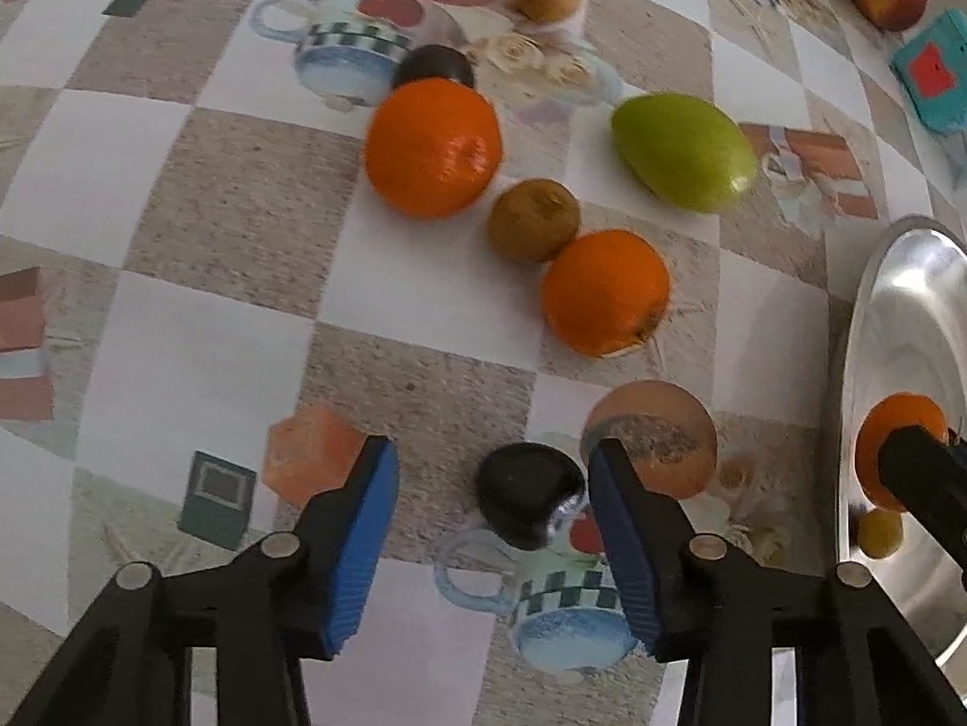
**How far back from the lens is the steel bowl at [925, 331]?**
~211 mm

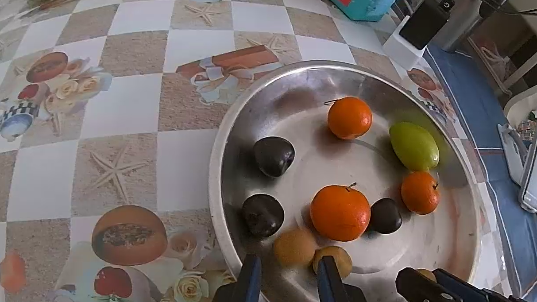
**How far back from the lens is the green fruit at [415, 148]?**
~216 mm

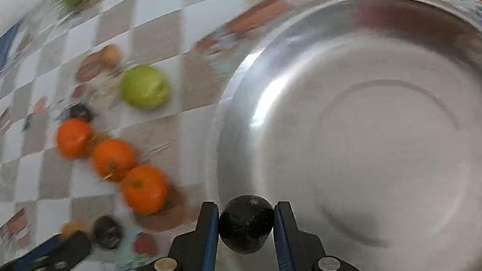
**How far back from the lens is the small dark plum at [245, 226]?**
~115 mm

